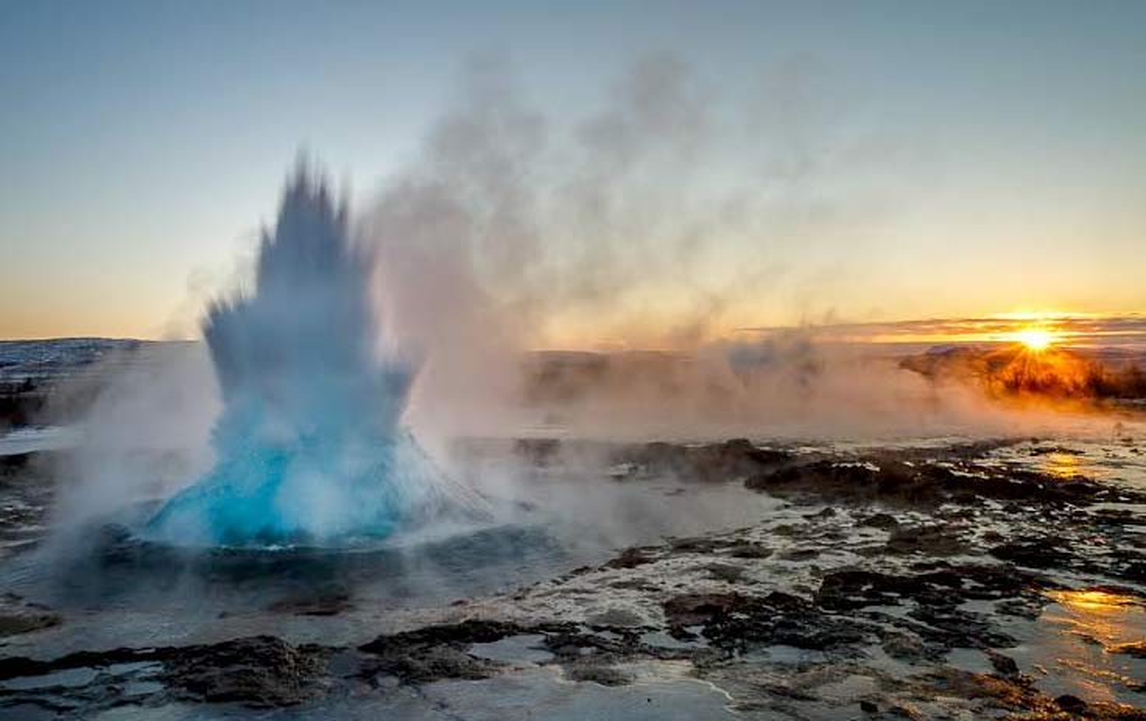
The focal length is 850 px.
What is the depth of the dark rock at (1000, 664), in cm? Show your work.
Edges: (988, 660), (1019, 670)
Actual size ≈ 22.6 cm
Size in pixels = sqrt((1019 - 988)^2 + (670 - 660)^2) = 33 px
Distance = focal length * actual size / size in pixels = 850 * 22.6 / 33 = 582.1 cm
